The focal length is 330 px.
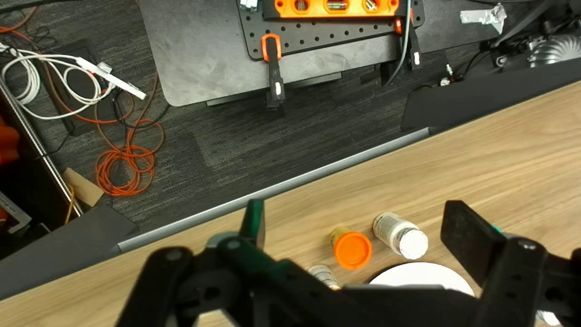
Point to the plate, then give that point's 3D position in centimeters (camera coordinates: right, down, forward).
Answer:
[422, 274], at (19.7, 16.5, 50.2)

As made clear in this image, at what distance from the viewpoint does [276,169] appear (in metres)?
1.58

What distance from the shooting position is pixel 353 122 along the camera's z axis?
63.42 inches

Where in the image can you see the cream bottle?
(323,274)

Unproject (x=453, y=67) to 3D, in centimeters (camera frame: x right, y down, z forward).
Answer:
(79.6, -48.2, 164.5)

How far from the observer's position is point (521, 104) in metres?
0.52

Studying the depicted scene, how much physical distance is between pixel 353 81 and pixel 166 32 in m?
1.19

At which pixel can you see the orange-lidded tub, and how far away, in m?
(352, 250), 0.451 m

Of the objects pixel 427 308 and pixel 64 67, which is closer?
pixel 427 308

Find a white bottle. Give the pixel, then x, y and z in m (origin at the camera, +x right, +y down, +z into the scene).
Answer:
[399,236], at (0.140, 0.093, 0.434)

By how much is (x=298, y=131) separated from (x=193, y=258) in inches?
58.43

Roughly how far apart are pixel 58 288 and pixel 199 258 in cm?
46.6

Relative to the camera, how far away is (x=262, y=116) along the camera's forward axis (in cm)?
155.1

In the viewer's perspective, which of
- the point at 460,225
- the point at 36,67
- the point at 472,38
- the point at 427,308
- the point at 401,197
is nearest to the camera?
the point at 427,308

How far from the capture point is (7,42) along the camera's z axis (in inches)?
54.83

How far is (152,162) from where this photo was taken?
4.930 feet

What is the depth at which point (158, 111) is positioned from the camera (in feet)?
4.90

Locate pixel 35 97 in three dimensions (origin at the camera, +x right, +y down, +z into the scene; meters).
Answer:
(-1.101, -0.290, 1.429)

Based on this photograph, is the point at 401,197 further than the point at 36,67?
No

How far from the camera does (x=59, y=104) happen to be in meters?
1.44

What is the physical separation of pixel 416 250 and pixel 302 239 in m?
0.16
